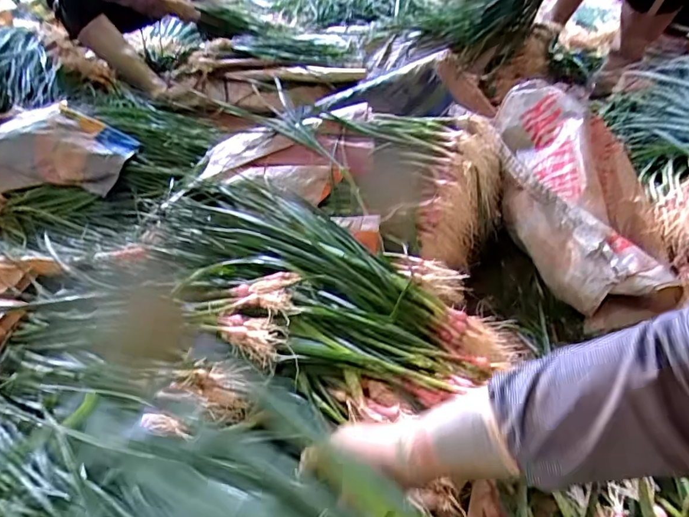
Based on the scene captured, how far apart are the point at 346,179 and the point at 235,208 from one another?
0.189 m

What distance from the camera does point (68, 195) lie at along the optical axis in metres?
1.072

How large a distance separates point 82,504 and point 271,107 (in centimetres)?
131.5

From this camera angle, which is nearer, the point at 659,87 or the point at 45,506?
the point at 45,506

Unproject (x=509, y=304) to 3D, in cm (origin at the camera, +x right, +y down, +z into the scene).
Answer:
(27.8, 7.7, 78.7)

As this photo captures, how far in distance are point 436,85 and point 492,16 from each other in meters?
0.551

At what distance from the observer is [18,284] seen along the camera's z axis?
2.652 feet

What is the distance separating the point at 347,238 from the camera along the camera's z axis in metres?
0.692

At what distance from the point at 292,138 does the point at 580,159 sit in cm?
48.0

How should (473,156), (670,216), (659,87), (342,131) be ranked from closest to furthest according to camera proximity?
(670,216), (473,156), (342,131), (659,87)

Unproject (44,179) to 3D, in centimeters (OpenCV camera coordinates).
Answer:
(-72.1, -18.9, 110.8)

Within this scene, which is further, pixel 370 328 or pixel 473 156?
pixel 473 156

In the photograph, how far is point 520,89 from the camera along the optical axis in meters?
0.884

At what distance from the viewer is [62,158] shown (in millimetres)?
1082

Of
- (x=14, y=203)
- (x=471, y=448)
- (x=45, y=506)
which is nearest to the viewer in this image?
(x=471, y=448)

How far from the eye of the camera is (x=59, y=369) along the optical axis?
60.2 centimetres

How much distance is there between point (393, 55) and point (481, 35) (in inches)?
12.87

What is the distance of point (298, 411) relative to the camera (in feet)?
1.639

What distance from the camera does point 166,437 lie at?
1.565 ft

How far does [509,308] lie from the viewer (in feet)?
2.548

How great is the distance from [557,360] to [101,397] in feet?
1.625

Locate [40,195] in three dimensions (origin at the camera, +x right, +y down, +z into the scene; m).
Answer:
(-0.731, -0.151, 1.108)

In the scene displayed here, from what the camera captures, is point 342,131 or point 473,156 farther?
point 342,131
